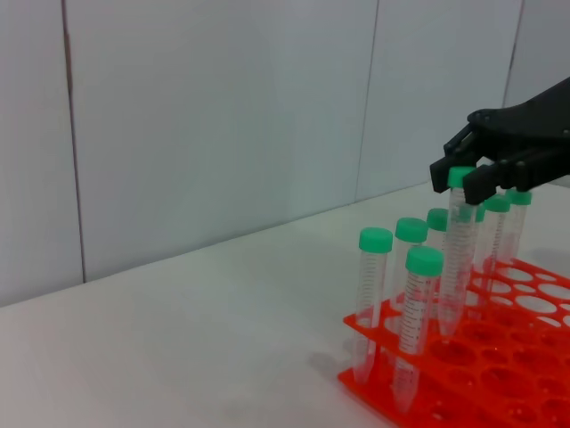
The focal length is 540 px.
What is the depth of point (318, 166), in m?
0.692
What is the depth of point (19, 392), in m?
0.360
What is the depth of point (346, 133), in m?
0.710
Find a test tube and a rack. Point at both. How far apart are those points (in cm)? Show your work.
Test tube: at (456, 259), depth ≈ 34.7 cm
Rack: at (499, 361), depth ≈ 34.1 cm
Offset in the image plane ≈ 6.8 cm
Depth offset = 34.7 − 34.1 = 0.6 cm
Total distance = √(offset in the image plane² + depth offset²) = √(6.8² + 0.6²) = 6.8 cm
